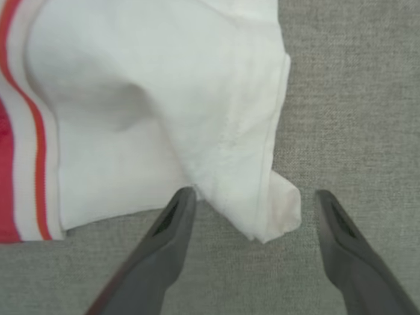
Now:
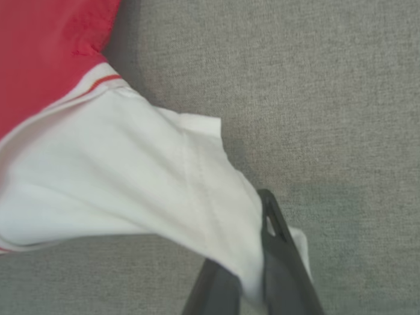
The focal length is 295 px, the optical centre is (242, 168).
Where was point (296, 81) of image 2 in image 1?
out of view
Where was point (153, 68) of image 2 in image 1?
out of view
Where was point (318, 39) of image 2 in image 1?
out of view
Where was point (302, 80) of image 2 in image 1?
out of view
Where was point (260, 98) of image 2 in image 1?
out of view
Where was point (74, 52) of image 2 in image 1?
out of view
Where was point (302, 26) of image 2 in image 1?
out of view
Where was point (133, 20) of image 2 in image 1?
out of view
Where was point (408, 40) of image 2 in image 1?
out of view
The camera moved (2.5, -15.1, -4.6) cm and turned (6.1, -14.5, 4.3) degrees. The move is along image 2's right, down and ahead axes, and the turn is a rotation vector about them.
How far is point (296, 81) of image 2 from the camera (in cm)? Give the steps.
Match in image 1: out of view, so can't triangulate
Estimated depth: about 16.2 cm
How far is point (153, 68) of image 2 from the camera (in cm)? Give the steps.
Match in image 1: out of view, so can't triangulate
Estimated depth: about 18.1 cm
